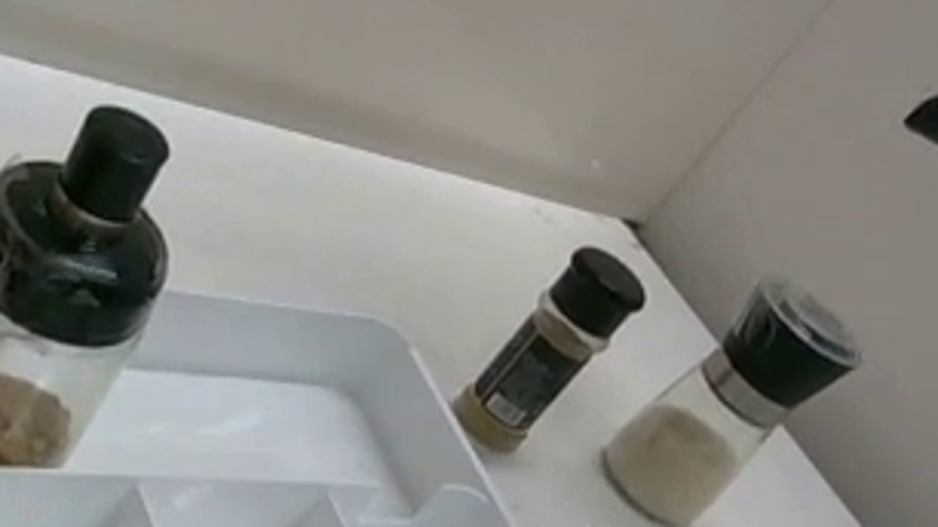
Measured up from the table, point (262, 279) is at 0.0 cm.
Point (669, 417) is 4.8 cm above the table.
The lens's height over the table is 30.2 cm.
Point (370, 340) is 3.5 cm above the table.
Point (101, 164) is 13.6 cm above the table.
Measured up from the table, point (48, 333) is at 9.0 cm.
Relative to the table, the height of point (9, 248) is 10.5 cm.
